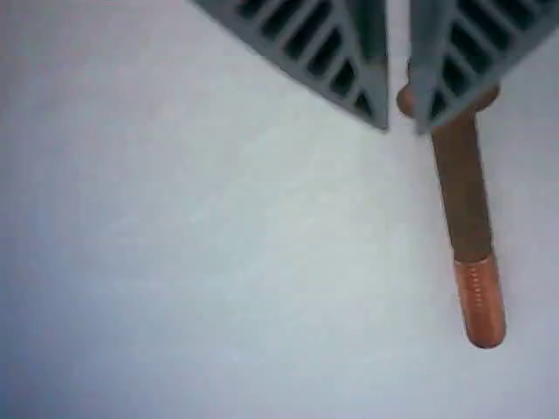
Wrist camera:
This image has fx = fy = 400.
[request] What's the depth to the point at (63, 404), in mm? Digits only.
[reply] 153
